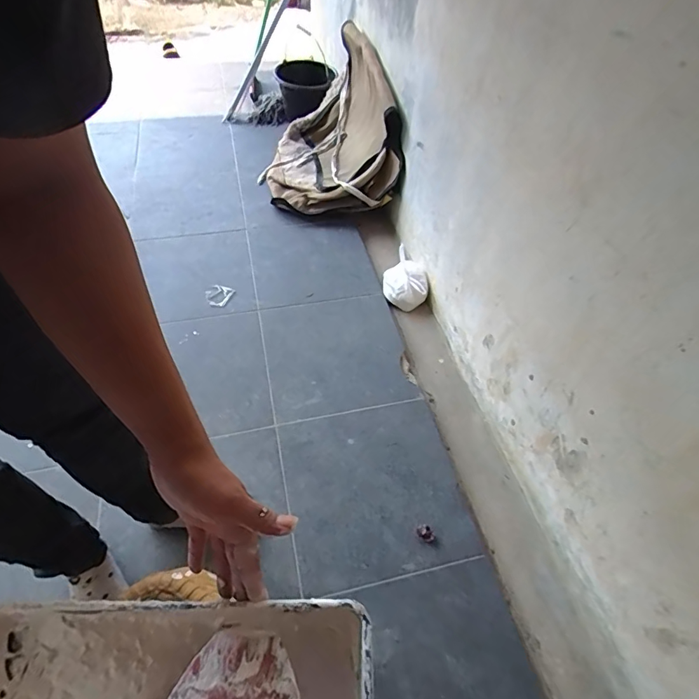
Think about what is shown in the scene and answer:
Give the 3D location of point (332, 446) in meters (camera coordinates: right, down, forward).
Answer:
(-0.041, 0.229, 1.029)

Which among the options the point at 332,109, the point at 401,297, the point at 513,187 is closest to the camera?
the point at 513,187

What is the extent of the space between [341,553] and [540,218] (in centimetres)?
78.2

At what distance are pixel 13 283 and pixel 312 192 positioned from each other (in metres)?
1.30

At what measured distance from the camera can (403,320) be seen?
1.30 meters

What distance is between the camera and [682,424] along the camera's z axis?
58.6 cm

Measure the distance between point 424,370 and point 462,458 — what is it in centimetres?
26.5

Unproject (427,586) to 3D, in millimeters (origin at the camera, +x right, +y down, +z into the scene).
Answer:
(155, 468, 860)

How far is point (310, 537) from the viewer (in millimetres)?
908

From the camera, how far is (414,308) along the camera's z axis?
1.30m

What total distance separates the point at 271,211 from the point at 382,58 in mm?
590

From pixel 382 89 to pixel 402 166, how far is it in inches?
9.99

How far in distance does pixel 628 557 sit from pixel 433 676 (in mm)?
393

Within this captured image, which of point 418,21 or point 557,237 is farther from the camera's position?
point 418,21

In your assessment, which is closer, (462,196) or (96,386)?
(96,386)

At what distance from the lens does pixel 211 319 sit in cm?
124.6

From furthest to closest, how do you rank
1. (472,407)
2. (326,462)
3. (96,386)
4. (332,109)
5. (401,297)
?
(332,109), (401,297), (472,407), (326,462), (96,386)

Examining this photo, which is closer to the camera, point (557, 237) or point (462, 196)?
point (557, 237)

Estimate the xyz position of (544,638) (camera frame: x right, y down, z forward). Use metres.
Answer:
(0.374, 0.552, 0.832)

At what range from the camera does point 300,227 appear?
4.881 ft

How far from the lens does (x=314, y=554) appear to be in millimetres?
891

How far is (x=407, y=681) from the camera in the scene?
764mm

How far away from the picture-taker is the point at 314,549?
896 millimetres
